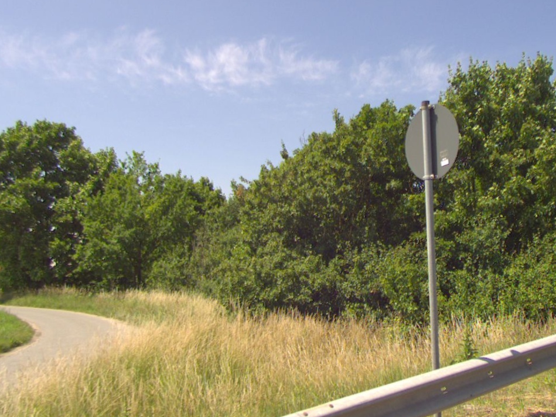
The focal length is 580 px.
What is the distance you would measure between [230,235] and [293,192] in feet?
28.6

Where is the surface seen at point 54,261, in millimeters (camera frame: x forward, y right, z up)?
(37126, -14013, -3269)

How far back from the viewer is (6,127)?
132 ft

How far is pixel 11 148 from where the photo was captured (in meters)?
38.1

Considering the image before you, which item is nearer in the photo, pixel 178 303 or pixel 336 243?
pixel 336 243

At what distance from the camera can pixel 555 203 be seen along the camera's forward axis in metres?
16.6

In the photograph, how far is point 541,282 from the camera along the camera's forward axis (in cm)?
1539

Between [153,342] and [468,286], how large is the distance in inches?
374

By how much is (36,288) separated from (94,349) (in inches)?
1275

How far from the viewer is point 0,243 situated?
131ft

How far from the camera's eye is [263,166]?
76.3ft

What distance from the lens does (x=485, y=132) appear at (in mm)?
18488

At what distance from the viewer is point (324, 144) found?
1899 centimetres

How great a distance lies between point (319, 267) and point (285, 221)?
243 cm

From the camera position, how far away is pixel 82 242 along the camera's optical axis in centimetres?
3820

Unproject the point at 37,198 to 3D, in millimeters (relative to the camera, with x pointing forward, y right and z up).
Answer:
(37137, -14889, 508)

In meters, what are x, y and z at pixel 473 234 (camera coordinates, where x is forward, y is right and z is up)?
(15.90, 5.44, -0.70)

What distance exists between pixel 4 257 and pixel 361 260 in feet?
102

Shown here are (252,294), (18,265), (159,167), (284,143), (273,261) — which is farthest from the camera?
(18,265)

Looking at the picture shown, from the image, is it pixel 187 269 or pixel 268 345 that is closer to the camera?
pixel 268 345

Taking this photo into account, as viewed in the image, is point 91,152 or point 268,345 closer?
point 268,345

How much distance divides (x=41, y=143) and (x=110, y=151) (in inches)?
173

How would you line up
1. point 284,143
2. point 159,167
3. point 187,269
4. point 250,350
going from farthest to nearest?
point 159,167
point 187,269
point 284,143
point 250,350
